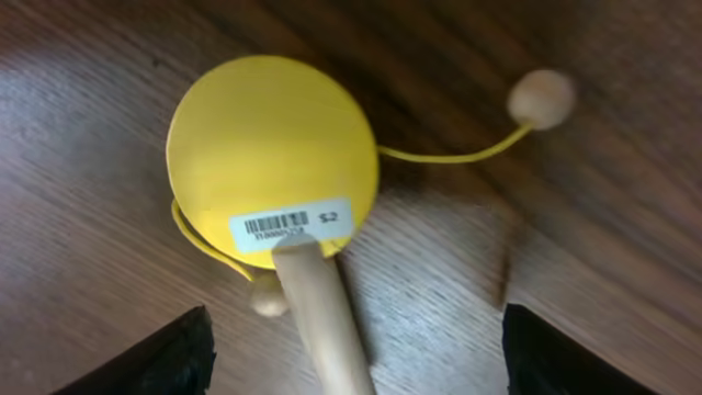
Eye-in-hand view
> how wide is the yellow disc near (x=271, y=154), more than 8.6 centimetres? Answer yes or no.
No
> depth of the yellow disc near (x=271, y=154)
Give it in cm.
8.2
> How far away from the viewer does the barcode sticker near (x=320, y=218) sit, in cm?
8.7
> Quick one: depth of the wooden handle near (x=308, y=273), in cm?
9.0
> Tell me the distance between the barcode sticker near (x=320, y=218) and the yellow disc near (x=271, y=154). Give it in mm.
19
